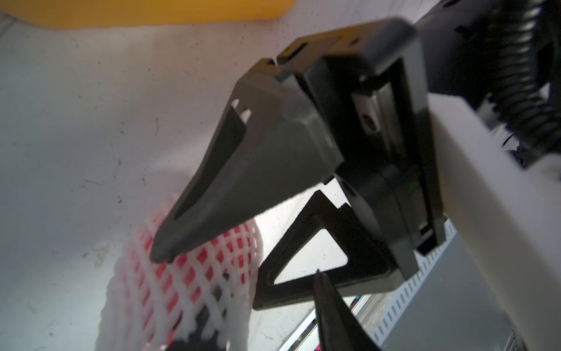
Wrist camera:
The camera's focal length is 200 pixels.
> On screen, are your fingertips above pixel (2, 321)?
Yes.
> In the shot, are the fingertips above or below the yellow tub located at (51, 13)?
Below.
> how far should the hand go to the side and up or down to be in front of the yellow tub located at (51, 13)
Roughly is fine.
12 cm to the left; 11 cm up.
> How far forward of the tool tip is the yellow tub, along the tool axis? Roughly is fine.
7 cm.
